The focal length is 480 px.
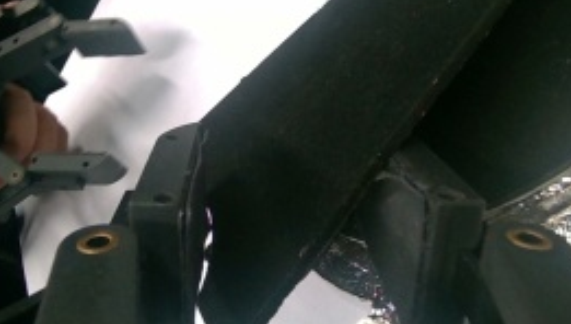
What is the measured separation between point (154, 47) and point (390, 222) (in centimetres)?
25.3

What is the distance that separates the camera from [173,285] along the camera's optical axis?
0.072 meters

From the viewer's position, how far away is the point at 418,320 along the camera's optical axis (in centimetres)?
7.4

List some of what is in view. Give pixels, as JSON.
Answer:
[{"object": "flat black handle", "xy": [392, 55]}]

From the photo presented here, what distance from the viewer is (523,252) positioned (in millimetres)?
64

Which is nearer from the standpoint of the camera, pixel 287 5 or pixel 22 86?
pixel 287 5

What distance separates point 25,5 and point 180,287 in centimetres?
23.1

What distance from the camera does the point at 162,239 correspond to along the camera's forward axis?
0.070m

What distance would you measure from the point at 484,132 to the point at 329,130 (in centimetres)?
3.1

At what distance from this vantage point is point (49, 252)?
29.6 centimetres

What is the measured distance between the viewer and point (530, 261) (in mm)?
62

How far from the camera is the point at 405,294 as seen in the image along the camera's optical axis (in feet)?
0.249

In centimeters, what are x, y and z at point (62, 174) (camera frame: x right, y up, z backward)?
(-10.2, -0.6, -20.9)

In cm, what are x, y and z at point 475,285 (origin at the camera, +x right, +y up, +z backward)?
(2.5, -1.6, -6.6)

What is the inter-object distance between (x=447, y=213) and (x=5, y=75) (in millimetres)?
247

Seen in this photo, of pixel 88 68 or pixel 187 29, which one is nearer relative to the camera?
pixel 187 29

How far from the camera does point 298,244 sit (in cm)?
8.4

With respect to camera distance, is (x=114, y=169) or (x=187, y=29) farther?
(x=187, y=29)
